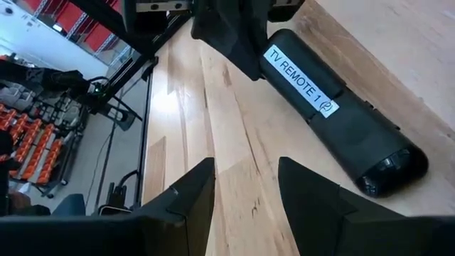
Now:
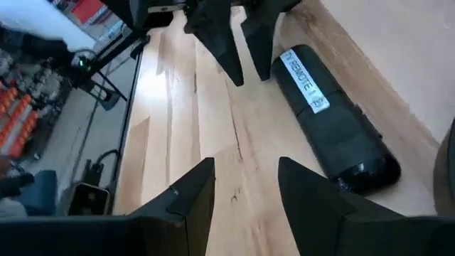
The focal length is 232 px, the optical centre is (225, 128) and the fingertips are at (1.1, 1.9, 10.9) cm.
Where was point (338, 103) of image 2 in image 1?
[346, 103]
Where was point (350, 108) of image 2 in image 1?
[359, 106]
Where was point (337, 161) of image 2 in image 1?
[359, 160]
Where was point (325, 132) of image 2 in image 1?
[339, 134]
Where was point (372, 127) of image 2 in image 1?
[386, 120]
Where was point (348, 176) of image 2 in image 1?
[374, 173]
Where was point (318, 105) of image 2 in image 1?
[328, 109]
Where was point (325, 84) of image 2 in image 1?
[328, 86]
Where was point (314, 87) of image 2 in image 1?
[318, 91]
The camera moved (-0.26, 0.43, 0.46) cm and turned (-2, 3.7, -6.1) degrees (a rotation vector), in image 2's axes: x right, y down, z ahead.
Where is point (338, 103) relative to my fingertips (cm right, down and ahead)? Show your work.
Same point in image 1: (346, 103)
Lens distortion: small
Without the rotation = (346, 103) rotated by (2, -3.7, 6.1) degrees = (330, 108)
Parallax in x = 330 − 338 = -8 px, too small to triangulate
Depth ≈ 15.4 cm
Right of the camera = (x − centre x) × depth ÷ focal length = (338 − 225) × 15.4 ÷ 232 = 7.5 cm
Down from the camera = (y − centre y) × depth ÷ focal length = (103 − 128) × 15.4 ÷ 232 = -1.7 cm
Offset = (right, down, depth) − fingertips = (7.5, -1.7, 15.4) − (1.1, 1.9, 10.9) = (6.4, -3.6, 4.5) cm
Between the fingers? no
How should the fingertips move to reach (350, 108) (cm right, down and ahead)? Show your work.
Same point in image 1: (359, 106)
Lens distortion: small
Without the rotation = (359, 106) rotated by (2, -3.7, 6.1) degrees = (342, 112)
Parallax in x = 342 − 350 = -8 px, too small to triangulate
Depth ≈ 15.0 cm
Right of the camera = (x − centre x) × depth ÷ focal length = (350 − 225) × 15.0 ÷ 232 = 8.1 cm
Down from the camera = (y − centre y) × depth ÷ focal length = (108 − 128) × 15.0 ÷ 232 = -1.3 cm
Offset = (right, down, depth) − fingertips = (8.1, -1.3, 15.0) − (1.1, 1.9, 10.9) = (7.0, -3.2, 4.1) cm
Between the fingers? no
